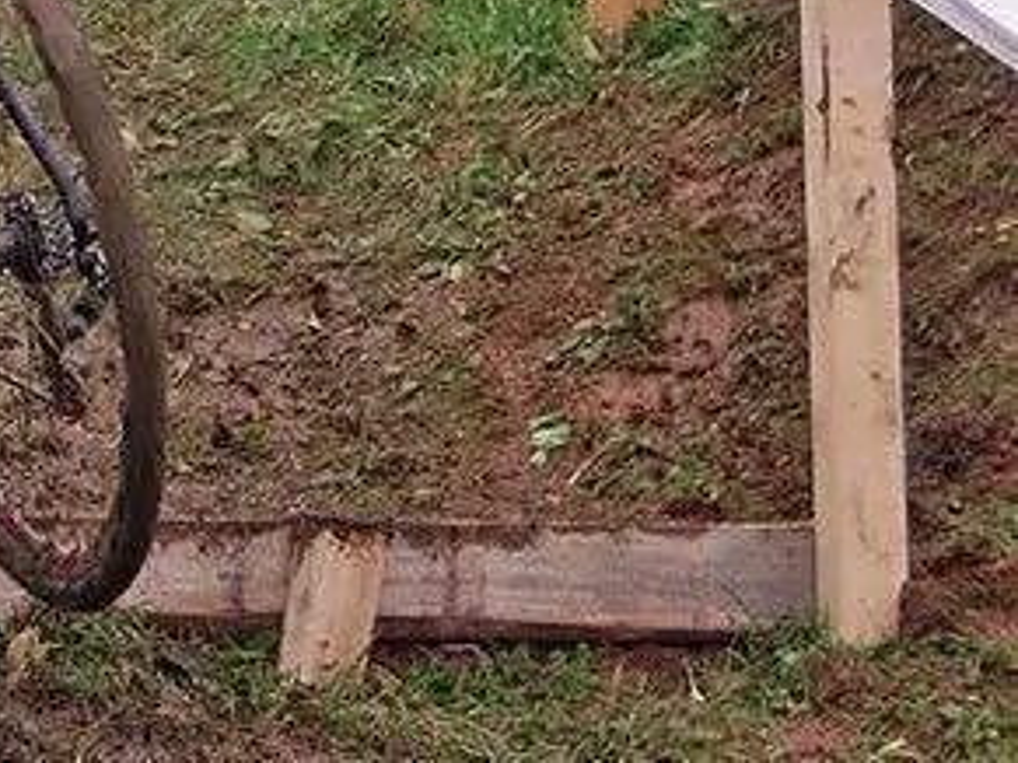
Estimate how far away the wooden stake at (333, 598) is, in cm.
1235.2
